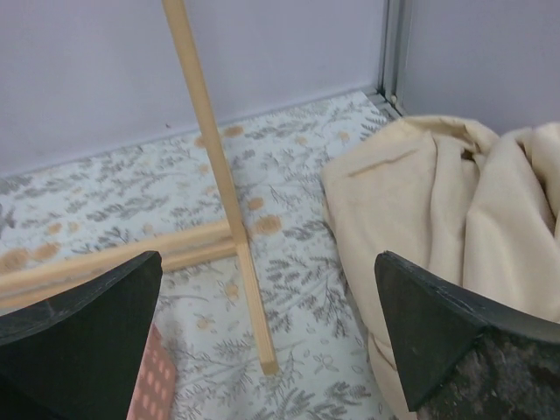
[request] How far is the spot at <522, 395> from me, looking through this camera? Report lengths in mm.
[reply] 64 mm.
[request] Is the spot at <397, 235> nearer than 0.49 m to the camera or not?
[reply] Yes.
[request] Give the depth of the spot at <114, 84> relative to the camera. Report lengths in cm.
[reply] 52.5 cm.
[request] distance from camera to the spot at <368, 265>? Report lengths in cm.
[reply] 28.3 cm.
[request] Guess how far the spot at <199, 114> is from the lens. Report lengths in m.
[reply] 0.274 m.
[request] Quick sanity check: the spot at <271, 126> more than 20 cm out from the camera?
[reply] Yes.
